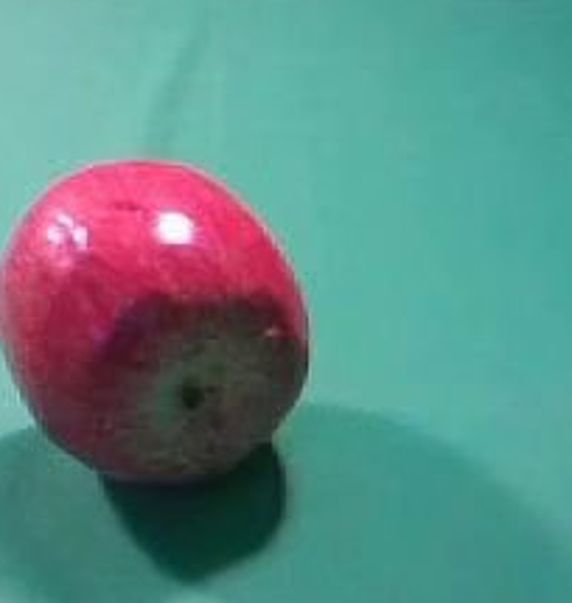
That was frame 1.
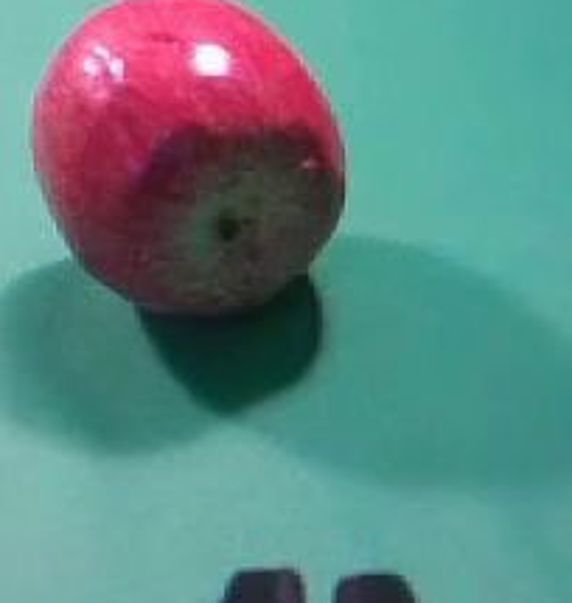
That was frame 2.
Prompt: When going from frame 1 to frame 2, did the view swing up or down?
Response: down

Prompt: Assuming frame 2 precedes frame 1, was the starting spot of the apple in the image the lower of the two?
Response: no

